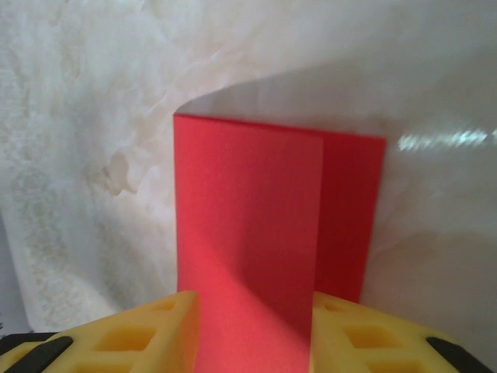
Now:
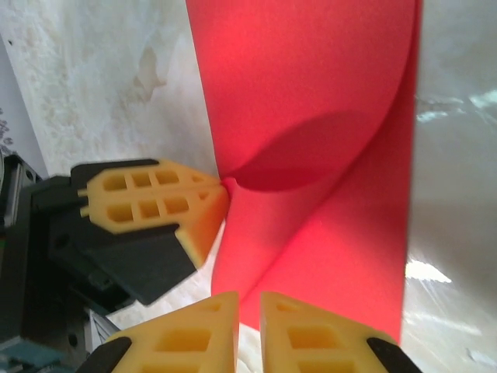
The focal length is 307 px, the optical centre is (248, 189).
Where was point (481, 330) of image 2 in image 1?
out of view
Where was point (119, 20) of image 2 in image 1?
[94, 110]
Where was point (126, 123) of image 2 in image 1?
[89, 198]
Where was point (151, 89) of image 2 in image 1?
[120, 188]
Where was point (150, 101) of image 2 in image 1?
[117, 196]
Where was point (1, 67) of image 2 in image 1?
out of view
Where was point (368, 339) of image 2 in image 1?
on the gripper
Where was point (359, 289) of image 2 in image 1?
out of view
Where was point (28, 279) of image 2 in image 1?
out of view
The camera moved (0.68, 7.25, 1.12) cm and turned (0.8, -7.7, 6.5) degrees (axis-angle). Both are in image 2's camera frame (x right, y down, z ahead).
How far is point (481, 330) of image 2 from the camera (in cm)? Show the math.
Same point in image 1: out of view, so can't triangulate
Depth ~ 8.7 cm
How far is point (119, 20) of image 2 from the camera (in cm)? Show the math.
Same point in image 1: (94, 110)
Lens distortion: small
With the camera's turn undone = (94, 110) rotated by (-0.8, 7.7, -6.5) degrees = (136, 133)
Shift in y = 133 - 20 = 113 px
Pixels from centre = 133 - 189 = -56 px
Depth = (focal length * move down - pixels from centre * move ahead) / shift = (307 * 7.25 - (-56) * 1.12) / 113 = (2225.75 - (-62.72)) / 113 = 2288.47 / 113 = 20.3 cm
